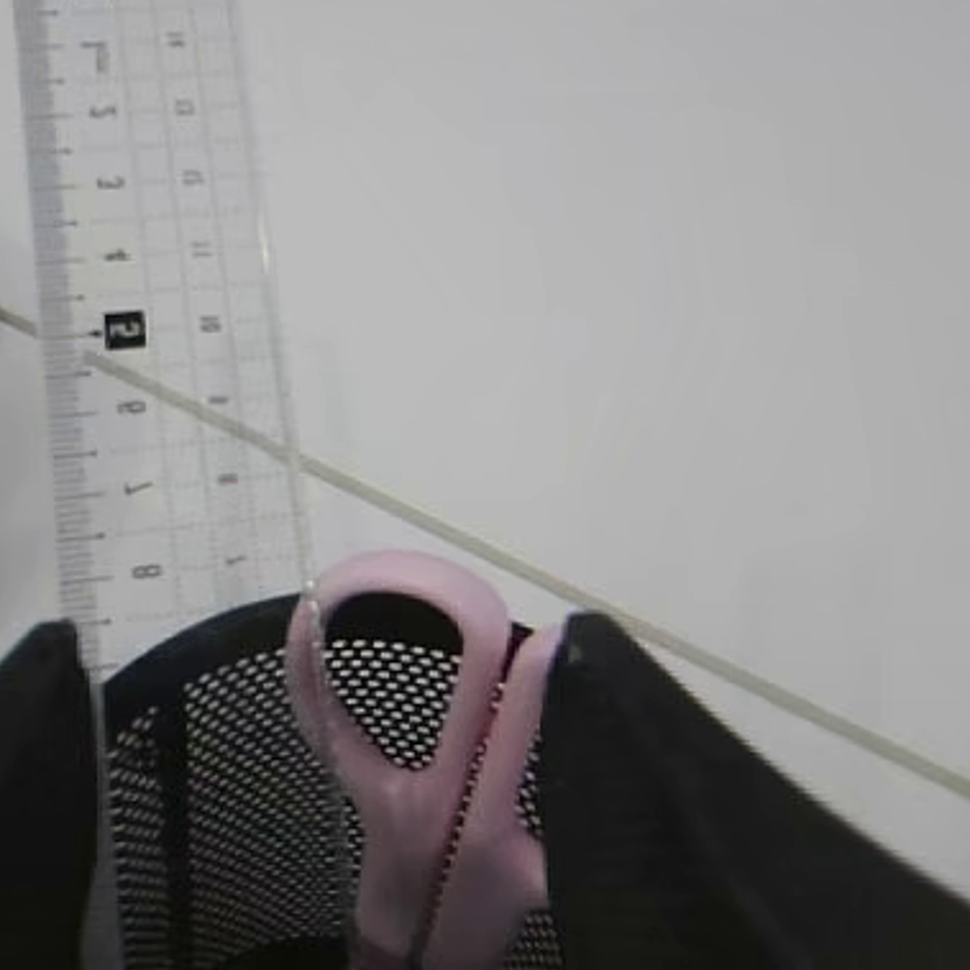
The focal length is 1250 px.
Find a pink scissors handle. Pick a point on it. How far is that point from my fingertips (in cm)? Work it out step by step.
Where the fingertips would meet: at (313, 650), depth ~ 12.1 cm
Pink scissors handle: at (408, 807), depth ~ 15.4 cm
Ahead = object depth - fingertip depth = 15.4 - 12.1 = 3.3 cm
Right of the fingertips ~ 1.1 cm
Down from the fingertips ~ 2.6 cm
Total distance = sqrt(ahead**2 + right**2 + down**2) = sqrt(3.3**2 + 1.1**2 + 2.6**2) = 4.3 cm
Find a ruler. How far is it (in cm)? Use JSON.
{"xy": [180, 520], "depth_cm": 15.0}
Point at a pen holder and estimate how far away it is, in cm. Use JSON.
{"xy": [208, 835], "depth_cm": 16.9}
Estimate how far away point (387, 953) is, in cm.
16.3
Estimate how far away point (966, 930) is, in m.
0.070
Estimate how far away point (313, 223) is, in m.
0.398
